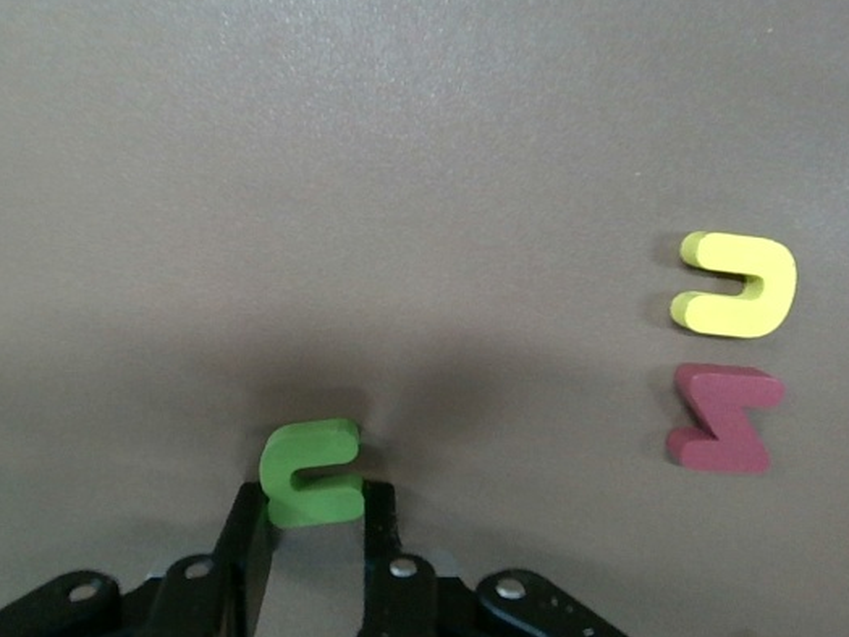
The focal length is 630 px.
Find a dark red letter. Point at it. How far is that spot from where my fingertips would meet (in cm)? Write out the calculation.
Where the fingertips would meet: at (315, 520), depth ~ 16.4 cm
Dark red letter: at (720, 419), depth ~ 14.5 cm
Ahead = object depth - fingertip depth = 14.5 - 16.4 = -1.9 cm
Right of the fingertips ~ 9.6 cm
Down from the fingertips ~ -3.0 cm
Distance = sqrt(ahead**2 + right**2 + down**2) = sqrt((-1.9)**2 + 9.6**2 + (-3.0)**2) = 10.2 cm
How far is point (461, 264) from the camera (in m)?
0.147
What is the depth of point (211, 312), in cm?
14.9
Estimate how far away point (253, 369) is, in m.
0.151
